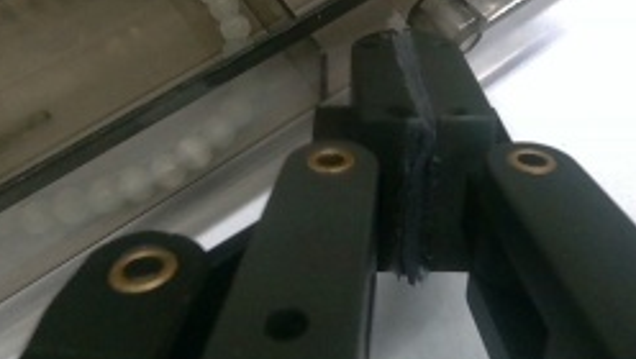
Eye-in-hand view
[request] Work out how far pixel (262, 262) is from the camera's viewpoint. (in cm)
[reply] 6.2 cm
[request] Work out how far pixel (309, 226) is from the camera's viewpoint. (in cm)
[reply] 6.6 cm
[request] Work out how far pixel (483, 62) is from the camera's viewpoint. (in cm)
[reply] 11.3 cm
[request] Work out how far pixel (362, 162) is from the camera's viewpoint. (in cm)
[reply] 7.7 cm
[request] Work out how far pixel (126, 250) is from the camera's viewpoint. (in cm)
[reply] 6.8 cm
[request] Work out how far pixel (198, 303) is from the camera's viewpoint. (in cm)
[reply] 6.3 cm
